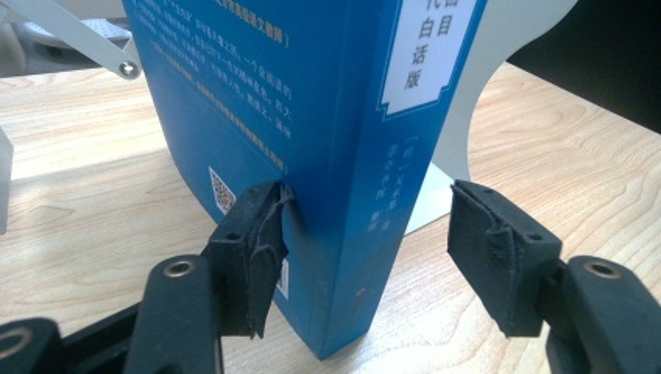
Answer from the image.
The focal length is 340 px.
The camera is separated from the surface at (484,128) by 30.8cm.
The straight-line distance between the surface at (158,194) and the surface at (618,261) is 28.6cm.
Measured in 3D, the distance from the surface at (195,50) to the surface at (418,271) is 15.0cm.
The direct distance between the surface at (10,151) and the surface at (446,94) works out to 23.8cm.
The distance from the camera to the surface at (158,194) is 20.5cm.
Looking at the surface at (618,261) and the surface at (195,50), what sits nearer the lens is the surface at (195,50).
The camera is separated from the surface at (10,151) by 18.9cm.
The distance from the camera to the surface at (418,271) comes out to 18.5cm.
